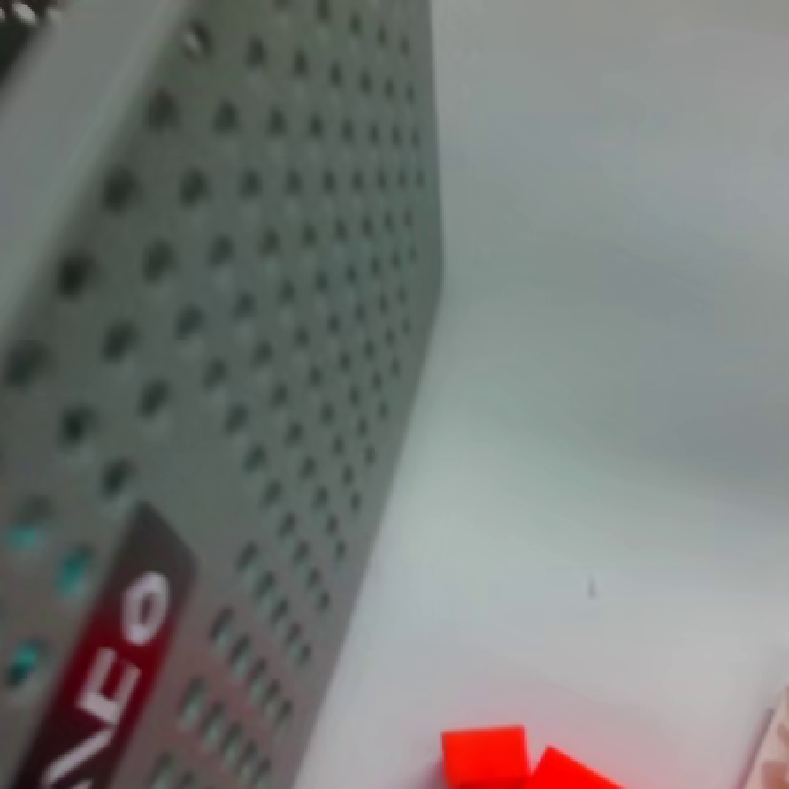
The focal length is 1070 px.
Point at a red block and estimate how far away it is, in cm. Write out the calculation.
Position in the image: (489, 765)
Edge pixels: (442, 778), (530, 772)
Size in pixels = sqrt((530 - 442)^2 + (778 - 772)^2) = 88 px
Physical size ≈ 1.6 cm
Distance = focal length * physical size / size in pixels = 1070 * 1.6 / 88 = 19.5 cm
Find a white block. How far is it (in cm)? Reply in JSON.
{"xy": [786, 765], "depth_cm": 20.5}
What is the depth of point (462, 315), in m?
0.265
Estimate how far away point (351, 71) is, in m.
0.156
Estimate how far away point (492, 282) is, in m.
0.269
